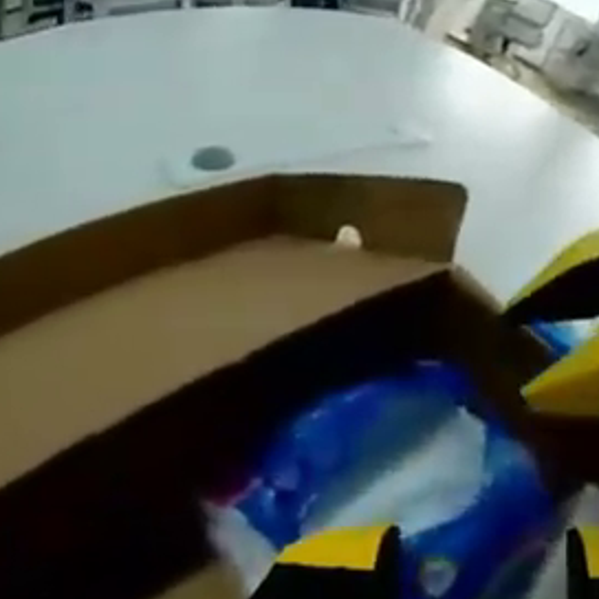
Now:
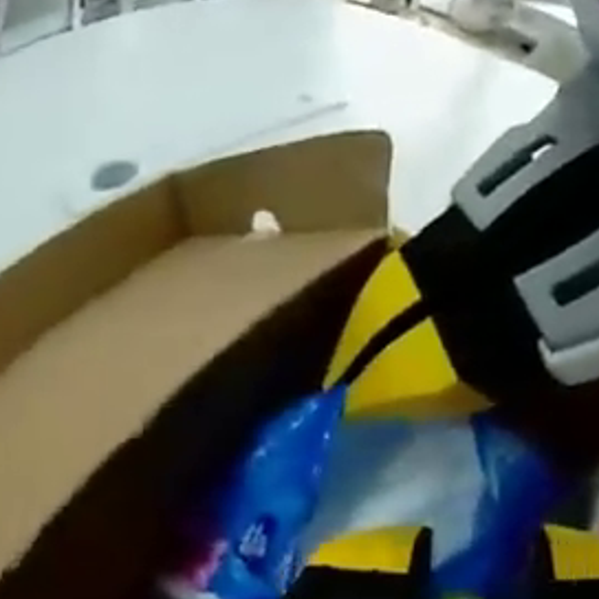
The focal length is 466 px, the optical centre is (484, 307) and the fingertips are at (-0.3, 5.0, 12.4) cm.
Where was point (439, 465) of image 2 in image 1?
[452, 458]
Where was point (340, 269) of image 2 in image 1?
[404, 289]
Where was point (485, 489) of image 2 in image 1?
[482, 486]
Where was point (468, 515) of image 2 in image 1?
[466, 502]
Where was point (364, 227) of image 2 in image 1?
[431, 260]
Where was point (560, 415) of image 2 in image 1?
[562, 442]
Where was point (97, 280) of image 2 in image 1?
[187, 248]
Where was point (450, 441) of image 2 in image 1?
[466, 441]
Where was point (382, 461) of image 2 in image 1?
[407, 444]
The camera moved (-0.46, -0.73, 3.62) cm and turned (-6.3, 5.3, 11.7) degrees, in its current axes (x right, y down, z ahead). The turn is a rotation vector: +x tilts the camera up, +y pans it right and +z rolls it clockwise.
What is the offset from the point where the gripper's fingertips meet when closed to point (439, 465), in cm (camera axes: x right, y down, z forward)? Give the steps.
In image 1: (452, 458)
Lens distortion: small
Corrected for the turn = (452, 458) rotated by (6.3, -5.3, -11.7) degrees = (436, 412)
Parallax in y = 412 − 465 = -53 px
Pixels from centre = 412 − 307 = 105 px
Depth = (focal length × move down − pixels from centre × move ahead) / parallax = (466 × (-0.73) − 105 × 3.62) / (-53) = (-340.18 − 380.1) / (-53) = -720.28 / (-53) = 13.6 cm
Right of the camera ≈ -1.4 cm
Down from the camera ≈ 4.8 cm
From the fingertips = (right, down, depth) − fingertips = (-1.4, 4.8, 13.6) − (-0.3, 5.0, 12.4) = (-1.1, -0.2, 1.2) cm
If I closed now, would that point be between the fingertips? maybe
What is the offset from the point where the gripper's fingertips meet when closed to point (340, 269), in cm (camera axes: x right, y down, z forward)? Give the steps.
In image 1: (404, 289)
Lens distortion: too large to triangulate
Depth ≈ 14.5 cm
Right of the camera ≈ -4.7 cm
Down from the camera ≈ -1.2 cm
From the fingertips = (right, down, depth) − fingertips = (-4.7, -1.2, 14.5) − (-0.3, 5.0, 12.4) = (-4.4, -6.2, 2.1) cm
If I closed now, would that point be between the fingertips? no
